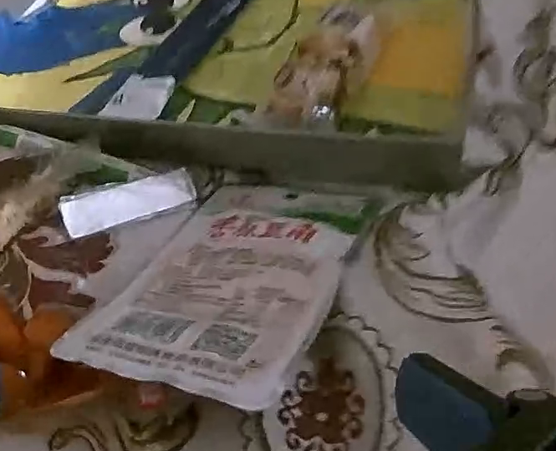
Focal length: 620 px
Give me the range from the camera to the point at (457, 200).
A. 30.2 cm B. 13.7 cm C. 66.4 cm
A
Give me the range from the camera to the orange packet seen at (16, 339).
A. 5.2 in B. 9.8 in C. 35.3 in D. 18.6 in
B
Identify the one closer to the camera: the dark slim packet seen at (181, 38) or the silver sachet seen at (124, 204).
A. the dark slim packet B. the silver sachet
B
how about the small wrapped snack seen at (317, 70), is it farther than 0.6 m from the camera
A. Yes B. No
B
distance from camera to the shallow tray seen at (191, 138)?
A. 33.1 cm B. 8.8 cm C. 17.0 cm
A
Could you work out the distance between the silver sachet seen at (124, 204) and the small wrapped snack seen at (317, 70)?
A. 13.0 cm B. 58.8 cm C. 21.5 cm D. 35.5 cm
A
